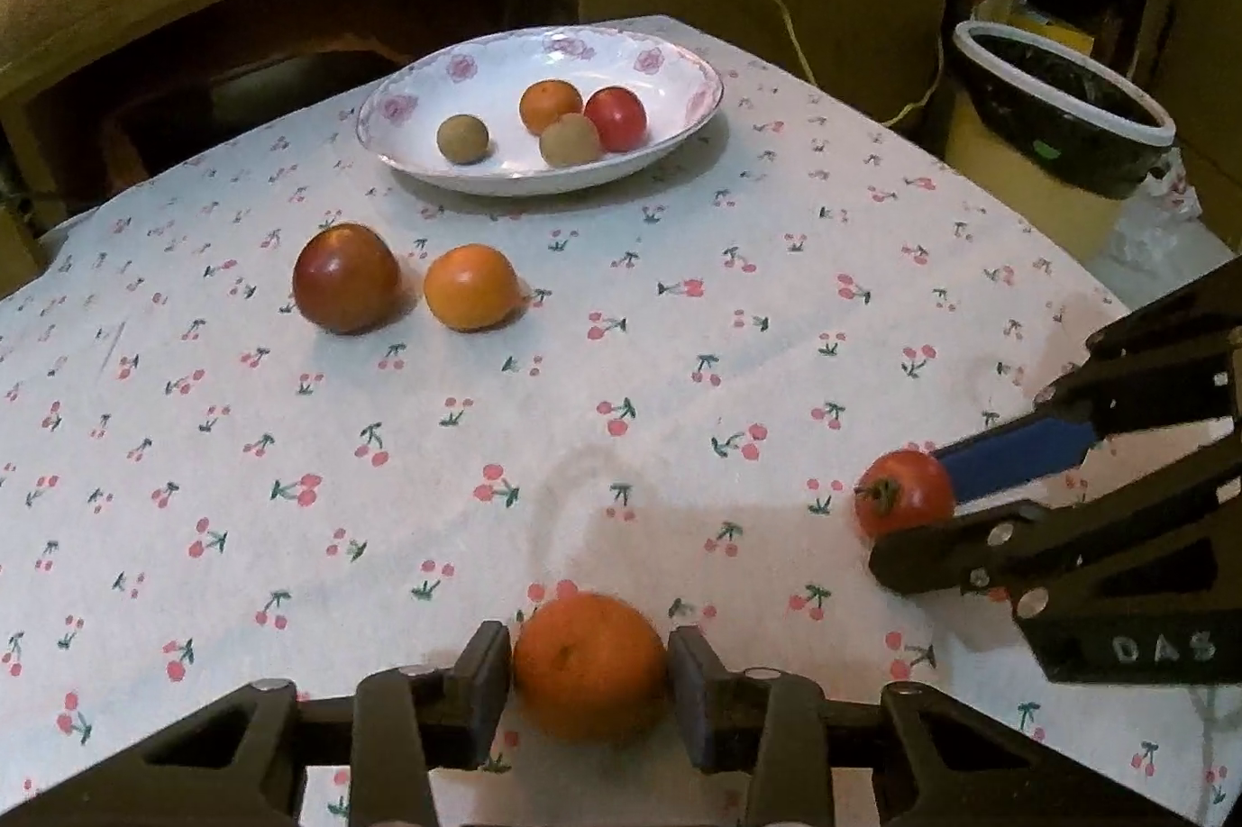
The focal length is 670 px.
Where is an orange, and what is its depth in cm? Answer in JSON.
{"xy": [471, 286], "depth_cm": 22.4}
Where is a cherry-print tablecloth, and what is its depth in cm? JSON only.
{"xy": [223, 488], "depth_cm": 20.6}
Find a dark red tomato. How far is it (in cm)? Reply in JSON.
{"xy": [344, 277], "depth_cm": 22.3}
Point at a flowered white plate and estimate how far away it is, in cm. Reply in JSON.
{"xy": [404, 103], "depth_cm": 31.4}
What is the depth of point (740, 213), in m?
0.273
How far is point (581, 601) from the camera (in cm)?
14.8
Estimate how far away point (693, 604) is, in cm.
17.7
